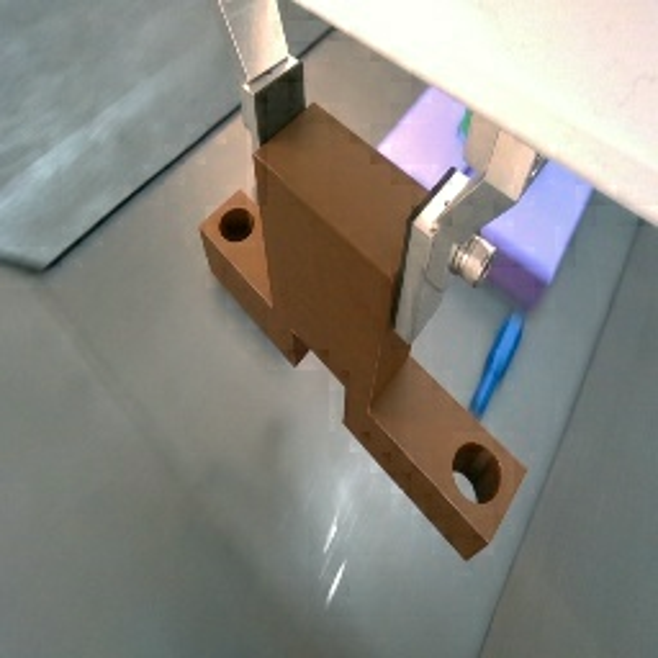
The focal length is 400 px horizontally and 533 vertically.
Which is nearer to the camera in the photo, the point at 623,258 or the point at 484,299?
the point at 484,299

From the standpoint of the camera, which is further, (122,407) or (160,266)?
(160,266)

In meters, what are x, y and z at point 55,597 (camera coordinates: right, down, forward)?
(-0.223, 0.169, 0.333)

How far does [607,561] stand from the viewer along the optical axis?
0.348 m

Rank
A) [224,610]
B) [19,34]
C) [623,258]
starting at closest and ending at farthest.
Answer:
[224,610]
[19,34]
[623,258]

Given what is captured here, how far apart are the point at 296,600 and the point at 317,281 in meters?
0.271

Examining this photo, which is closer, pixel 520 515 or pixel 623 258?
pixel 520 515

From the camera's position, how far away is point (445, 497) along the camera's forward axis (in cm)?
15.9

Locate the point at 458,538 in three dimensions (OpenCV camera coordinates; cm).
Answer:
(5.8, 6.7, 16.9)

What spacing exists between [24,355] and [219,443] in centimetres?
22.4

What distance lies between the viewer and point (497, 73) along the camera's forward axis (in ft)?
0.224

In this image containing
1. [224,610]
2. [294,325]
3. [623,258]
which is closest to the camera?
[294,325]

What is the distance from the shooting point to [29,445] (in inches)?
15.06

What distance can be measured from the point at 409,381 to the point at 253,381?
270mm

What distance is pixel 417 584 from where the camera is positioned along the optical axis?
350 mm

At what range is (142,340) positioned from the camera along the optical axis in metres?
0.442

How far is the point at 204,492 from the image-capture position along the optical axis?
0.378 metres

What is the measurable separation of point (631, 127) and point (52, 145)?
1.885ft

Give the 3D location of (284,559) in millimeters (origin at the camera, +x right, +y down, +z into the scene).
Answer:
(-34, 154, 356)

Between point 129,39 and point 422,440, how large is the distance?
0.553m

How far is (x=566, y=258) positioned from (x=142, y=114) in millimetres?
569

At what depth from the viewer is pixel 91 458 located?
1.243ft

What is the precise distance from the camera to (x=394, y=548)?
361mm
